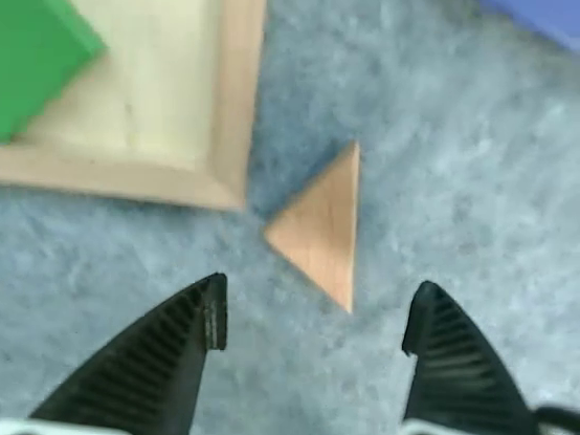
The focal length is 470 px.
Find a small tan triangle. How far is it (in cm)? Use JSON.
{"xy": [313, 231], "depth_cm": 12.9}
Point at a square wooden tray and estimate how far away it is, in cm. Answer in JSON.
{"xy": [153, 125], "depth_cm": 11.7}
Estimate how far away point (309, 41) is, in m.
0.11
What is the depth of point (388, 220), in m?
0.13
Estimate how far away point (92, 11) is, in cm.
10.6
